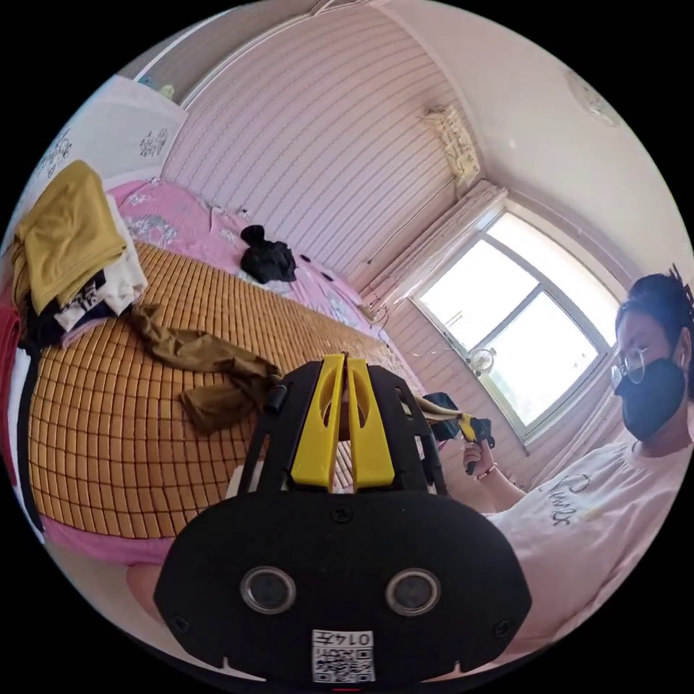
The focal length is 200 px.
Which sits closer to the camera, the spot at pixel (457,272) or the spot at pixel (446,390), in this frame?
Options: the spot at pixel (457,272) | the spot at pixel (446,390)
the spot at pixel (446,390)
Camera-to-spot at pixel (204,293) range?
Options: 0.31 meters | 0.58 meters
0.58 meters
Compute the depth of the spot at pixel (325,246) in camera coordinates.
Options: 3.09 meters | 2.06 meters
2.06 meters
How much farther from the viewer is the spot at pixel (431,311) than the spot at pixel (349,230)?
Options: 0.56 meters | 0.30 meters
0.56 meters
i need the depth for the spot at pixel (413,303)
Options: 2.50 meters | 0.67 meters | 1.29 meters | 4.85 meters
2.50 meters
